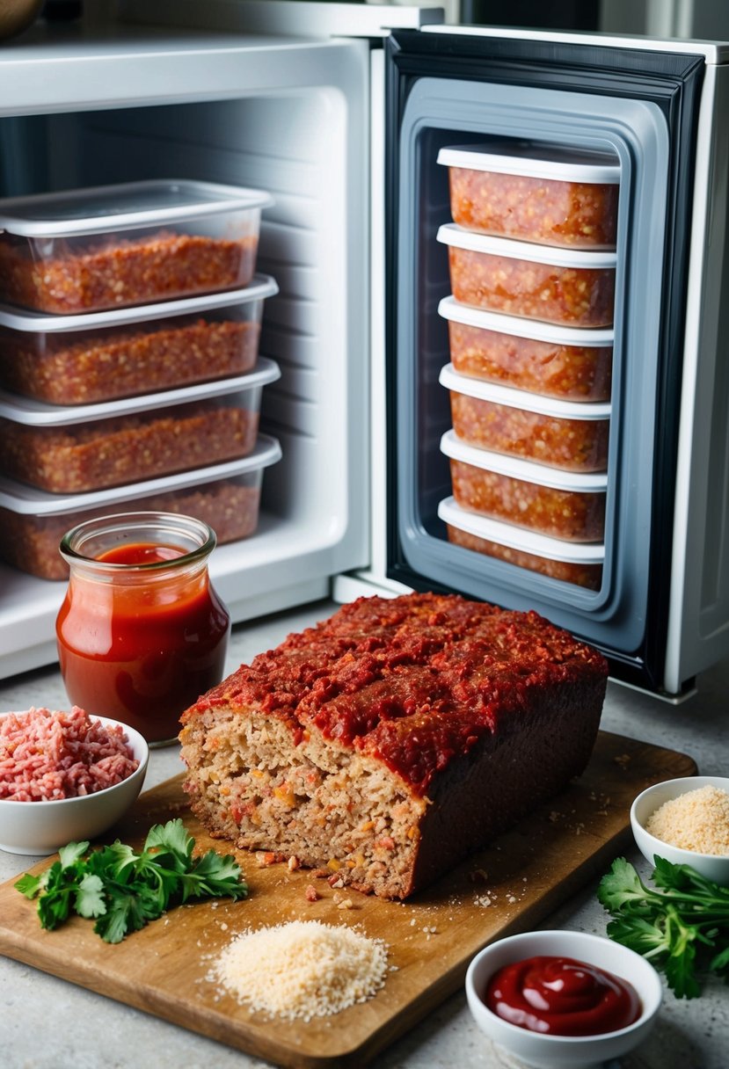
**Question:** How far is the container lid at (535, 161) from where the picture was taken (centimeters)? Just the number.
**Answer:** 111.4

**Question:** So which is further, the surface at (136, 474) or the fresh parsley sprig at (130, 881)?
**Answer:** surface at (136, 474)

**Question:** How far is the meatloaf loaf at (395, 738) from me, looking through this camera (centimeters)? Just the number.
**Answer:** 98.5

**Question:** I want to know how far the meatloaf loaf at (395, 738) is from the fresh parsley sprig at (130, 881). (Unit: centimeters) Just the number.
**Answer:** 14.4

